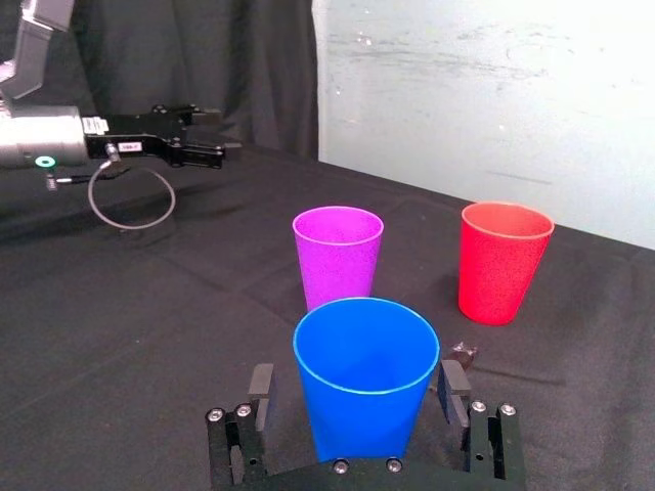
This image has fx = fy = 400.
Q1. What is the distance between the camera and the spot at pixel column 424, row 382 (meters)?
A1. 0.167

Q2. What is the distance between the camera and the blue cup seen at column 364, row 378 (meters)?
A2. 0.227

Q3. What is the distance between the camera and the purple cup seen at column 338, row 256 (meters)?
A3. 0.262

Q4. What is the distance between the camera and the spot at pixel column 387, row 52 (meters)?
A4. 0.852

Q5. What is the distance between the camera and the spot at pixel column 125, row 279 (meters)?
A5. 0.368

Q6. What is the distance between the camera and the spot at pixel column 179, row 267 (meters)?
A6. 0.387

